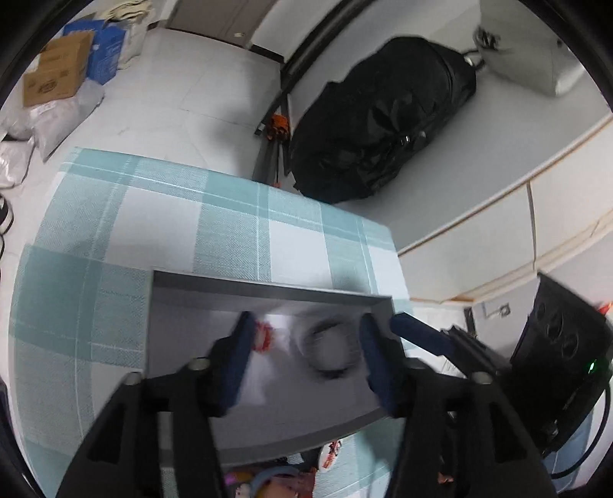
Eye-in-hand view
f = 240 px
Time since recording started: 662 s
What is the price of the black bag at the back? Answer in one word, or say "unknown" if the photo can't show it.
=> Unknown
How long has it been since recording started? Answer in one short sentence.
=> It has been 662 s since recording started.
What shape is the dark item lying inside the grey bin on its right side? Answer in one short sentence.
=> It is shaped like a ring.
Which is the closer of the two, pixel [282, 164] or pixel [170, 333]?
=> pixel [170, 333]
distance camera the black backpack seen at [384, 126]
Use cm. Just the number.
=> 33.5
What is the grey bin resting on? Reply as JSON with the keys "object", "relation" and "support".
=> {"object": "grey bin", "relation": "on", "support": "checkered cloth"}
